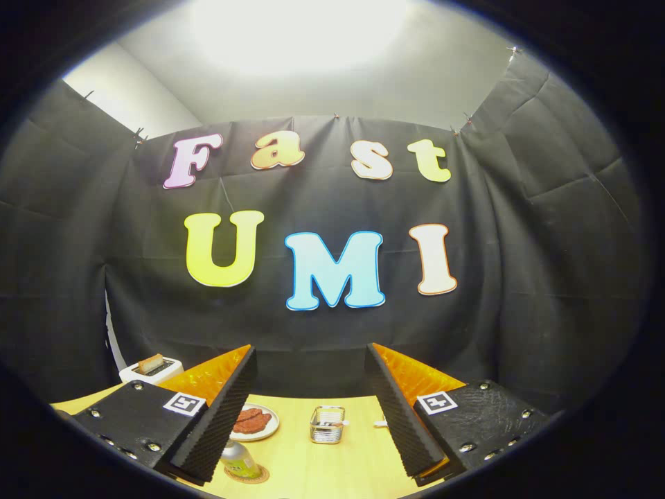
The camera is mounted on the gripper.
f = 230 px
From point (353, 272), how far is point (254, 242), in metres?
Estimated: 0.353 metres.
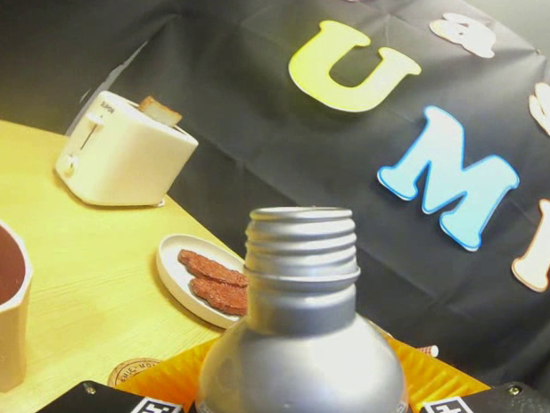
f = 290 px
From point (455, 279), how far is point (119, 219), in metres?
Estimated: 0.713 metres.
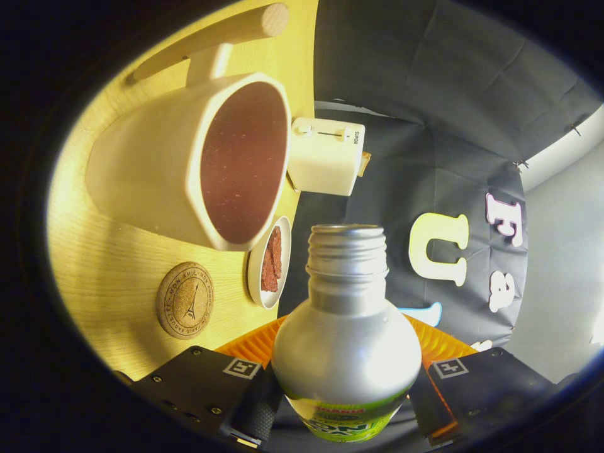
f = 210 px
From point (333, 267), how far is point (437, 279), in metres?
Estimated: 0.766 metres.
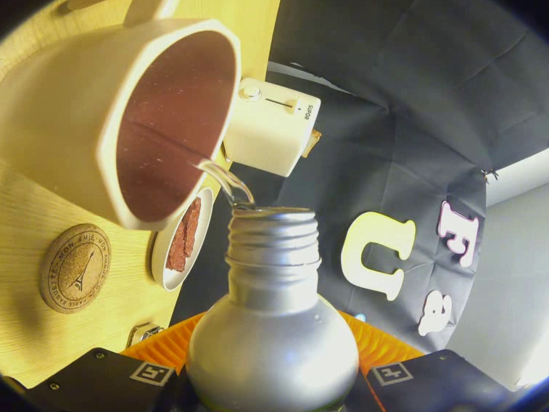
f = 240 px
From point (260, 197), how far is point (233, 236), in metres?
Estimated: 0.619 metres.
